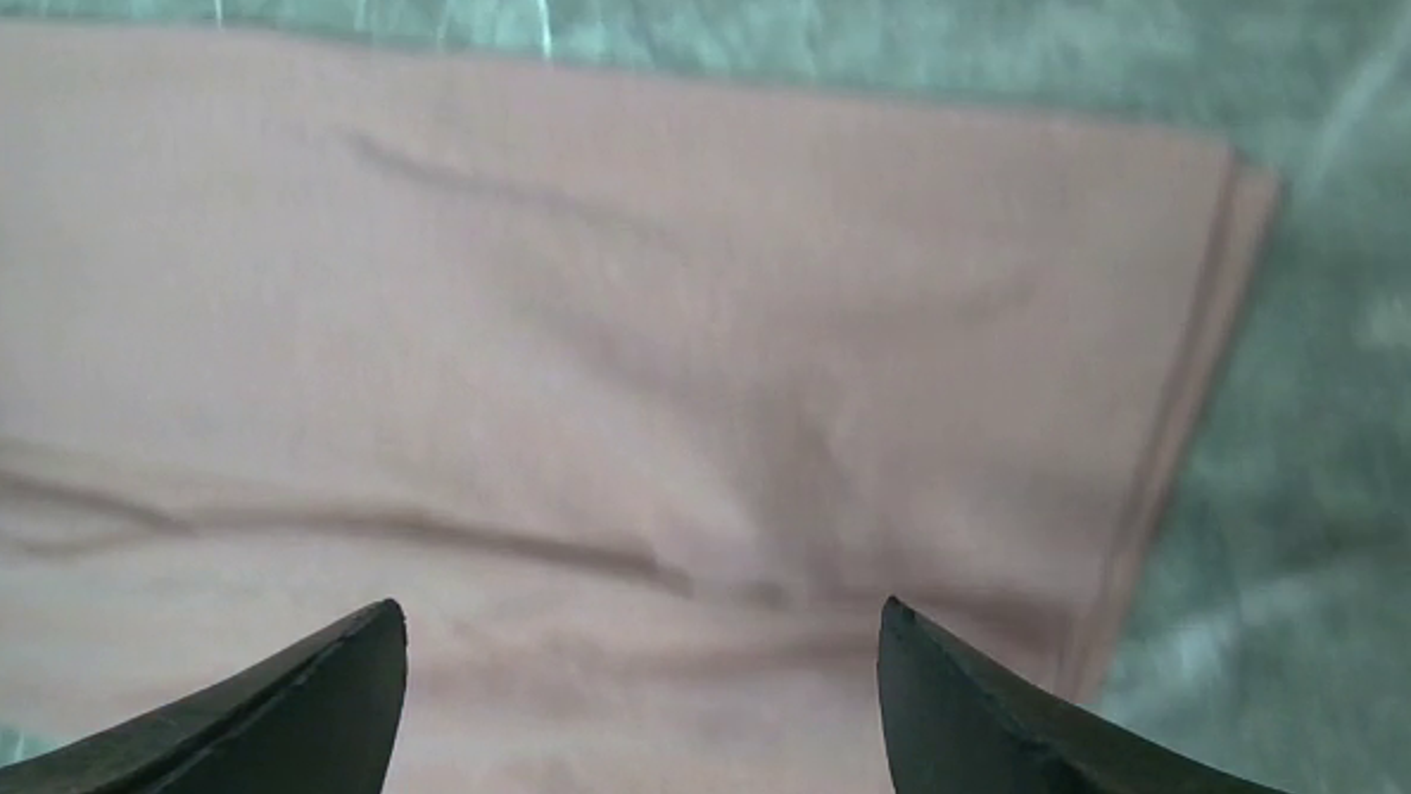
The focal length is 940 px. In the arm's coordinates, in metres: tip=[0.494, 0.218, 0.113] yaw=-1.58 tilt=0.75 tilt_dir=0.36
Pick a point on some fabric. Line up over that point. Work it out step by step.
Fabric: at (628, 372)
Going straight down, the gripper lands at: (768, 517)
Gap right in the image: about -0.037 m
Gap up in the image: about 0.036 m
Image right, in the arm's axes = (cos(yaw), sin(yaw)) = (cos(-1.58), sin(-1.58)) = (-0.009, -1.000)
Image up, in the arm's axes = (-sin(yaw), cos(yaw)) = (1.000, -0.009)
Move = gap right * image right + gap up * image up = -0.037 * (-0.009, -1.000) + 0.036 * (1.000, -0.009) = (0.036, 0.037) m
New position = tip + move = (0.494, 0.218) + (0.036, 0.037) = (0.530, 0.255) m
Distance to move = sqrt(0.036^2 + 0.037^2) = 0.052 m
Lined up to begin with (within 0.02 m)? 0.052 >= 0.02, so no
